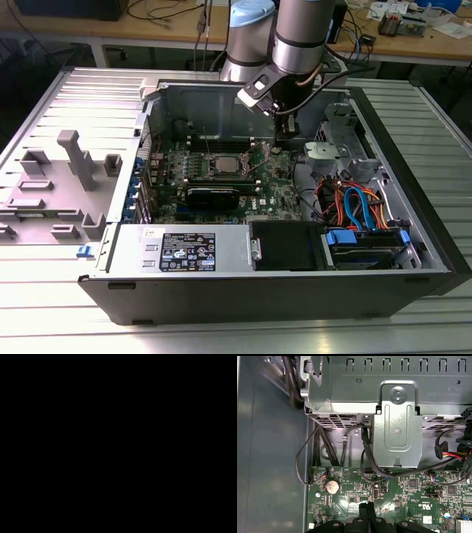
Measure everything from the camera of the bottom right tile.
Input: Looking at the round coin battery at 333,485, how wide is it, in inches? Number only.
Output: 0.8
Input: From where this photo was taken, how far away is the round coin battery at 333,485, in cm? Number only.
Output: 22.0
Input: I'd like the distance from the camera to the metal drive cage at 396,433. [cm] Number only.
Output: 14.5
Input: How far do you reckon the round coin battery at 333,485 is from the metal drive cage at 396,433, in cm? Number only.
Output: 12.8
